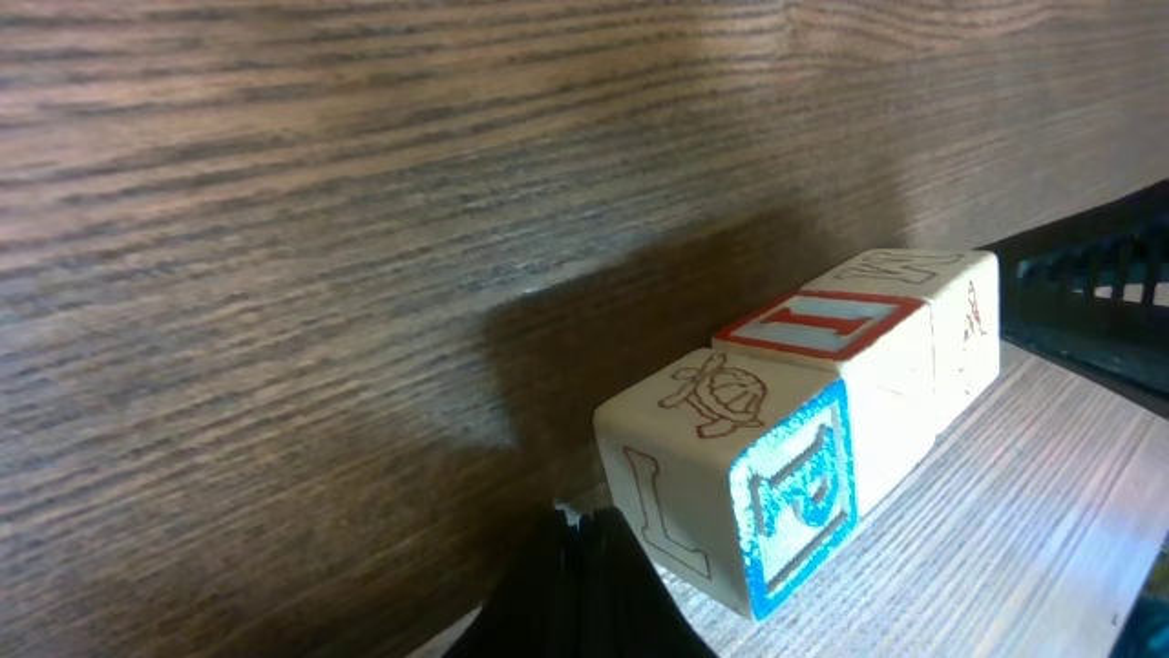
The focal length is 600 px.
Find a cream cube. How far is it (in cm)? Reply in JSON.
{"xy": [724, 435], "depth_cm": 8.6}
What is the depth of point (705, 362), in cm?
10.9
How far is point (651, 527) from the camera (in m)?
0.098
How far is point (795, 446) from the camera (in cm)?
8.8
